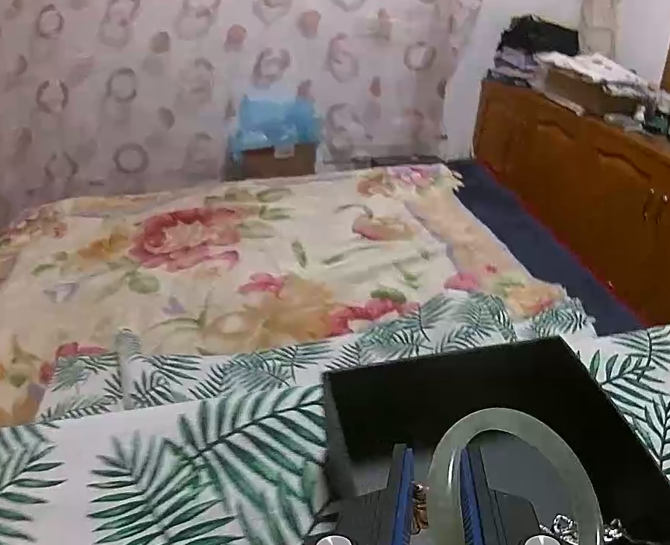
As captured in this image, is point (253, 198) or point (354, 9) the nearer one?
point (253, 198)

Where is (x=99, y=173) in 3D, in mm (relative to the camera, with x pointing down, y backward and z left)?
(-454, -1778, 1035)

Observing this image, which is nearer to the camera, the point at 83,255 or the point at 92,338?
the point at 92,338

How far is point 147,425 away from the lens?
24.1 cm

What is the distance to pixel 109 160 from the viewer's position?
1767 millimetres

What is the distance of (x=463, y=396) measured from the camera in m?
0.219

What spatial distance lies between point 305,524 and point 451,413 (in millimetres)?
93

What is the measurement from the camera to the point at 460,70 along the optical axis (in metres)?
1.993

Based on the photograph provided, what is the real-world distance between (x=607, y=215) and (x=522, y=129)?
612mm

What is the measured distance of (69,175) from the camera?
1.733 meters

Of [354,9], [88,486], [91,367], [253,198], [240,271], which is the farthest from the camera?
[354,9]

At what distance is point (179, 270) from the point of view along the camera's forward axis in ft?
3.006

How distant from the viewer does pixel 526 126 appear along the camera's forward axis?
69.95 inches

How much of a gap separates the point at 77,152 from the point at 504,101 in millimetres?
1880

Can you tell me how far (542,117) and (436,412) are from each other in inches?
70.68

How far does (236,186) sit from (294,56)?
2.855 feet

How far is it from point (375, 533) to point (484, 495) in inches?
1.01

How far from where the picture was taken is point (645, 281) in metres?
1.248

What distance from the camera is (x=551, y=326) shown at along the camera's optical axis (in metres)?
0.698

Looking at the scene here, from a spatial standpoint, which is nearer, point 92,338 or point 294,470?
point 294,470

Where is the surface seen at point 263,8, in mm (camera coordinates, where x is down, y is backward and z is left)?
(-1086, -1659, 348)

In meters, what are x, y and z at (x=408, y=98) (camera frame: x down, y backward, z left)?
(-0.799, -1.976, -0.297)

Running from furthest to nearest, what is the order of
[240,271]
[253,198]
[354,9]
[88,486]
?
1. [354,9]
2. [253,198]
3. [240,271]
4. [88,486]
